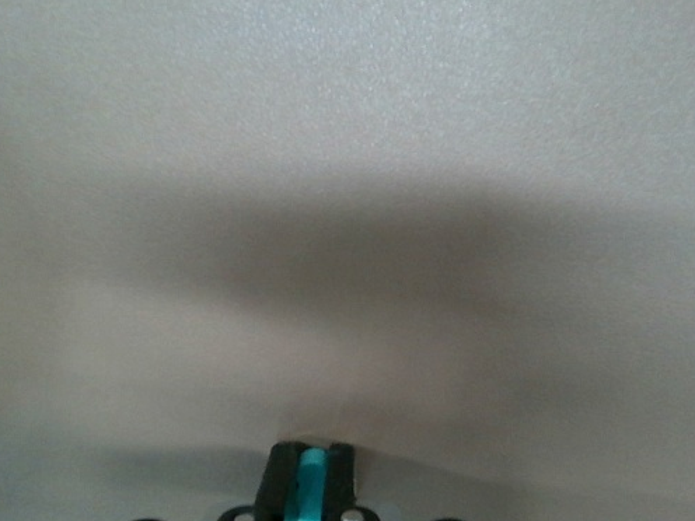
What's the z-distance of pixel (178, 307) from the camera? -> 5.8 inches
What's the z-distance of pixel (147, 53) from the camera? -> 5.3 inches
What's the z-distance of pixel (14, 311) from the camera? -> 6.0 inches
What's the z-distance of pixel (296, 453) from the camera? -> 6.1 inches
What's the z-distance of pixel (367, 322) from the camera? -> 5.7 inches
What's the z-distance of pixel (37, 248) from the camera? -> 5.8 inches
